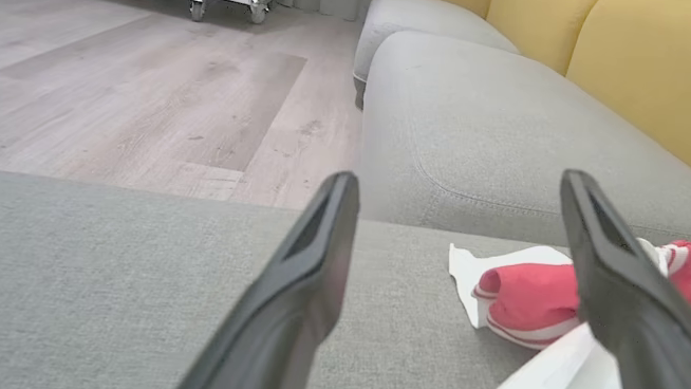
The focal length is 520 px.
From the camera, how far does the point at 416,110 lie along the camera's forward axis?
81.8cm

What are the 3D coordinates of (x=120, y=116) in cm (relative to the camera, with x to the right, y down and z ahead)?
(-54.6, -19.7, 139.8)

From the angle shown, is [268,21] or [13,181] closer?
[13,181]

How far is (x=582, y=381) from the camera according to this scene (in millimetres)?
198

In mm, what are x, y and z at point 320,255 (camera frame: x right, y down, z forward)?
(-4, 9, 86)

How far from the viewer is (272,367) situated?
0.072 m

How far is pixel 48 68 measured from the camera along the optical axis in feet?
5.254

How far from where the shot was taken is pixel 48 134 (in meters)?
1.249

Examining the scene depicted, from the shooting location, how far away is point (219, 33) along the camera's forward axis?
2347 mm

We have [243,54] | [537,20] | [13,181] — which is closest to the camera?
[13,181]

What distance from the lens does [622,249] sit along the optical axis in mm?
79

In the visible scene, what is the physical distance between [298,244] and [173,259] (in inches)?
10.22

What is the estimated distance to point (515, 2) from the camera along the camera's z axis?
7.006 feet

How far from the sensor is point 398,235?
1.356 feet

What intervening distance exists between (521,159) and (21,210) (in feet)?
1.702

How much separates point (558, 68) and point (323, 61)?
42.10 inches

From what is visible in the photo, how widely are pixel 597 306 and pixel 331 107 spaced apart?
5.721 ft

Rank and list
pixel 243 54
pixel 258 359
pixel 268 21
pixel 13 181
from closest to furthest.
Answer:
pixel 258 359 < pixel 13 181 < pixel 243 54 < pixel 268 21

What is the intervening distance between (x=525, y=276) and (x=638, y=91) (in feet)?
3.558

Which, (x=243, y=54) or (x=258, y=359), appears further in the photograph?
(x=243, y=54)

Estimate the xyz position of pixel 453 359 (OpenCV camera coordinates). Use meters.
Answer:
(0.057, 0.088, 0.277)

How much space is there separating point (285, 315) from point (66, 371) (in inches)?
8.22

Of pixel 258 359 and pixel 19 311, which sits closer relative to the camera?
pixel 258 359
